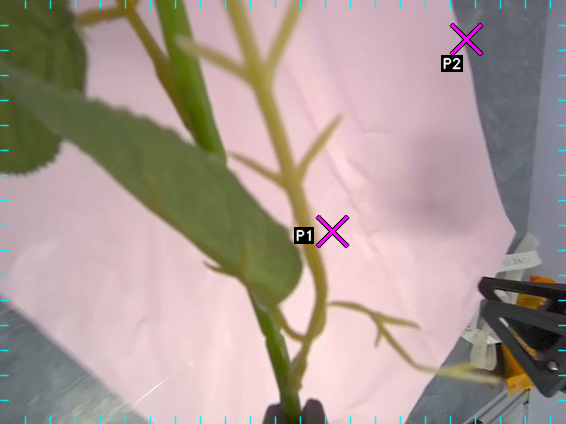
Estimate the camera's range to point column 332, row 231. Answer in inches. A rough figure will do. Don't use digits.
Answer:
thirteen inches
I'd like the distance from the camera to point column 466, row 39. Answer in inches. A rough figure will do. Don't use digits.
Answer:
seventeen inches
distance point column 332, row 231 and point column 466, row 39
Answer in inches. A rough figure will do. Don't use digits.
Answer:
twelve inches
